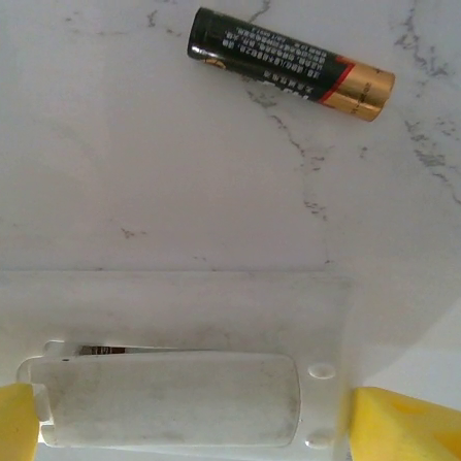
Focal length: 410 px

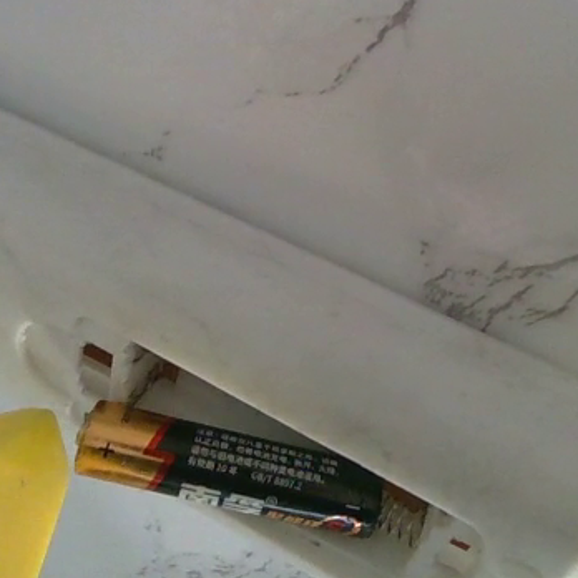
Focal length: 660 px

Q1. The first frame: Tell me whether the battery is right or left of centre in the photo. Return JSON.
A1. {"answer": "right"}

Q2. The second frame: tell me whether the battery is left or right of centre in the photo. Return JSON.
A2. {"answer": "left"}

